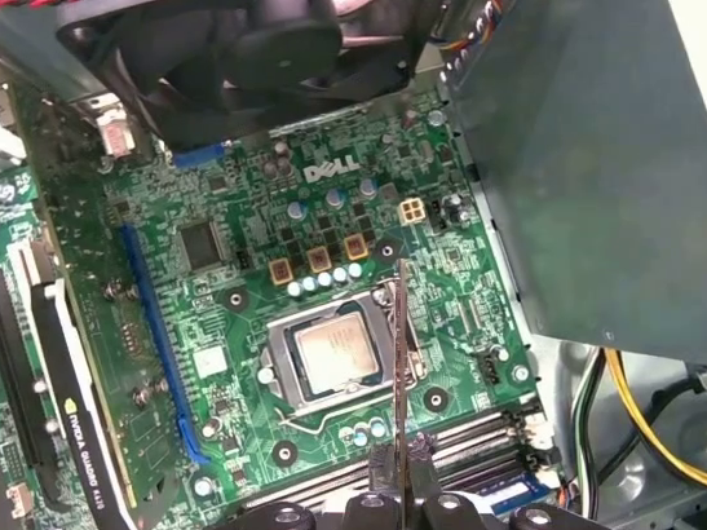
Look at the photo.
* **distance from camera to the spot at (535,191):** 20.7 centimeters
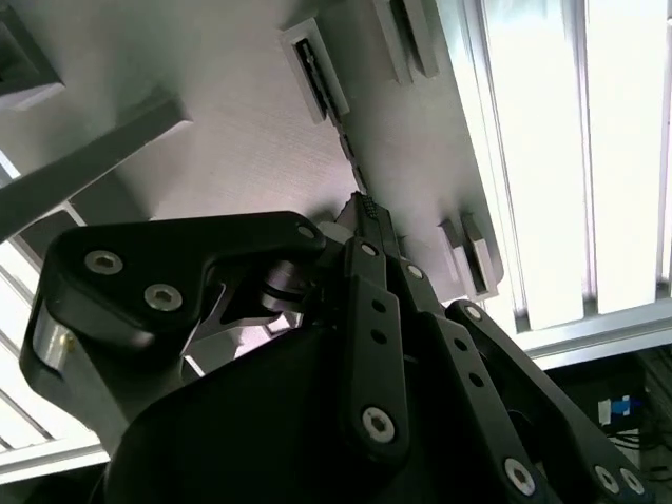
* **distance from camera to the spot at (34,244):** 18.3 centimeters
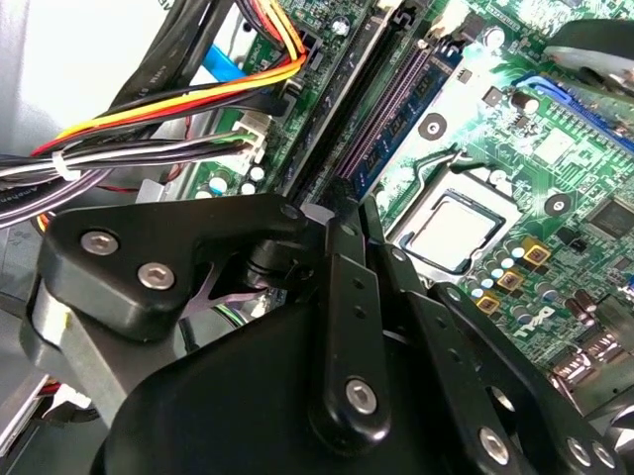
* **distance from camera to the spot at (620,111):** 11.8 centimeters
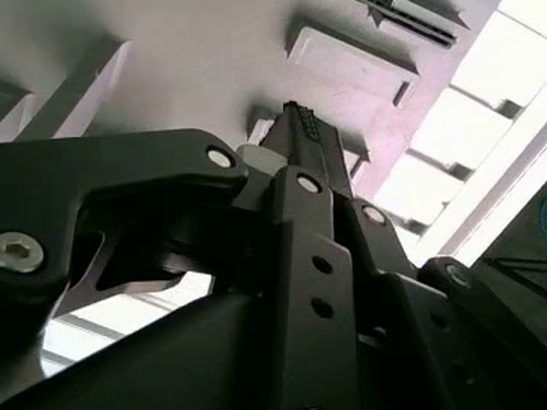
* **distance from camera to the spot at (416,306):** 9.9 centimeters
